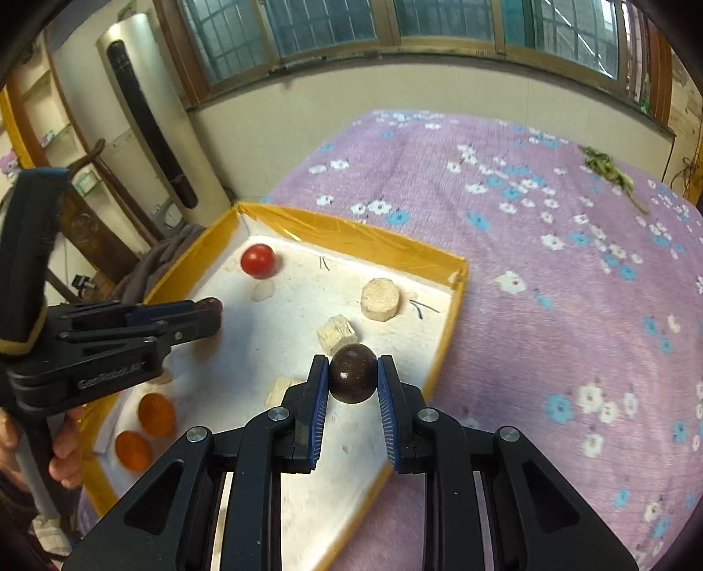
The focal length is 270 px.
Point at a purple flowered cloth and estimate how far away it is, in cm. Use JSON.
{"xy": [577, 344], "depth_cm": 14.8}
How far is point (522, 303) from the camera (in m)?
0.178
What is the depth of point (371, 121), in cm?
44.4
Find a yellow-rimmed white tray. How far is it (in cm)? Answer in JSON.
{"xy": [223, 375], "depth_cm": 18.7}
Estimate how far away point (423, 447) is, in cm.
6.7
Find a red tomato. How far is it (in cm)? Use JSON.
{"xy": [257, 262], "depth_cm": 22.3}
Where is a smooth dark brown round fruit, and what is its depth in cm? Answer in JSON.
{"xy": [355, 365], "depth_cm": 11.3}
